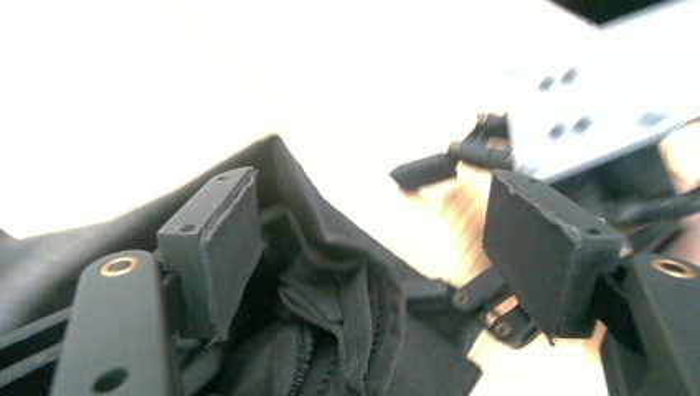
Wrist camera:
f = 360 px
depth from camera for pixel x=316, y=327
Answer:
19.8 centimetres.
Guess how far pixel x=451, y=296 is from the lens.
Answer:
18.5 centimetres.
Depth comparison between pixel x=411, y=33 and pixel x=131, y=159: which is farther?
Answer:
Pixel x=411, y=33.
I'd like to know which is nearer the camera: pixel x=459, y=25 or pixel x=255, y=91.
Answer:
Pixel x=255, y=91.
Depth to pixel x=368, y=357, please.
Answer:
19.0 centimetres.
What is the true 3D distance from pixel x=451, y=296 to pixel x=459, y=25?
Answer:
25.7 centimetres.
